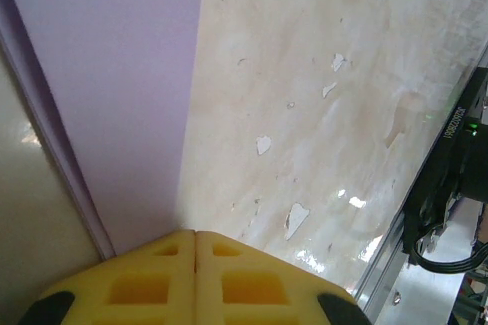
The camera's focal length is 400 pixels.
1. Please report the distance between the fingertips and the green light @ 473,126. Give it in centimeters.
31.2 cm
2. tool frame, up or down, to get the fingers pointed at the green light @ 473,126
down
